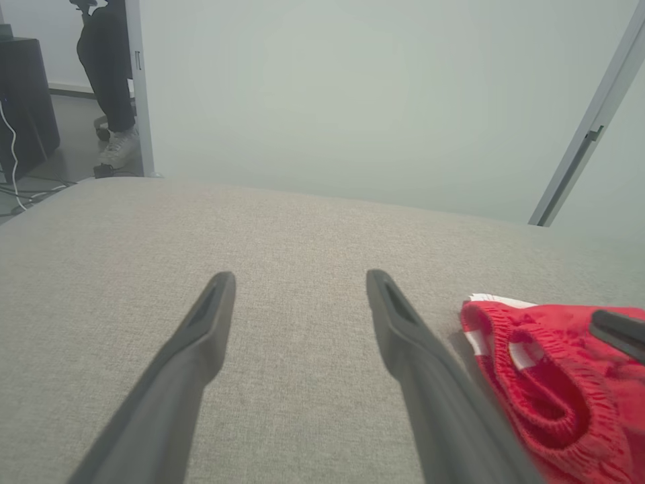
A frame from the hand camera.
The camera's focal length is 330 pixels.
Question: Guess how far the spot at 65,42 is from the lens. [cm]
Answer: 253.5

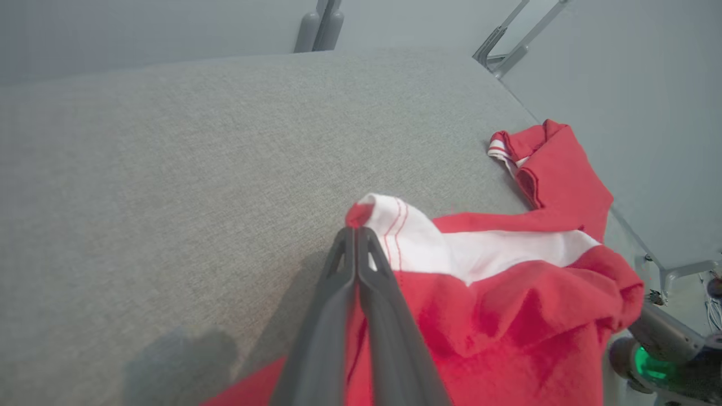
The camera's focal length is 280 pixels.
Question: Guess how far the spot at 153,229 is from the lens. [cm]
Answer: 13.7

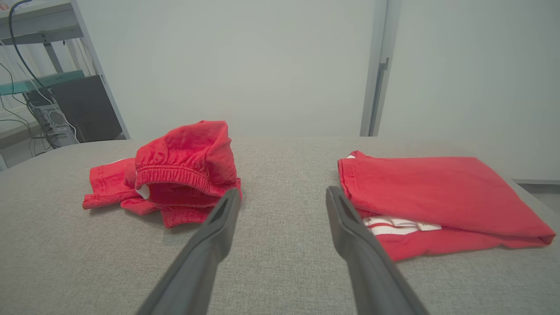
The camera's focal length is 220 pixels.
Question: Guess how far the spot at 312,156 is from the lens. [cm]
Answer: 40.3

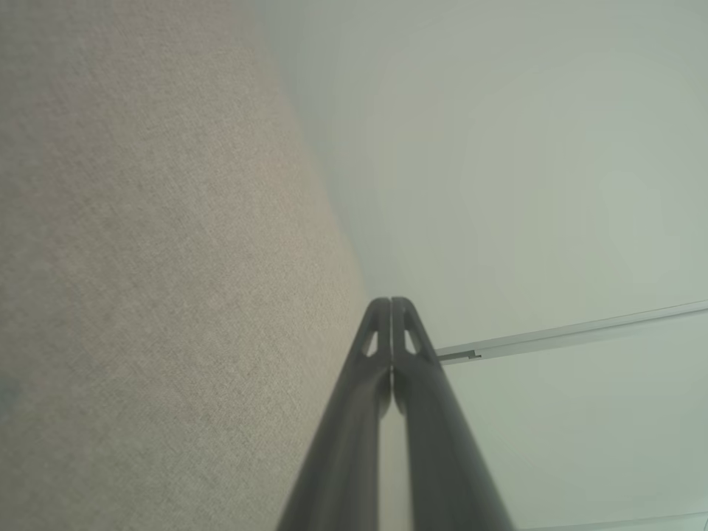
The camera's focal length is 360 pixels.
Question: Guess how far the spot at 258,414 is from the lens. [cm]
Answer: 23.7

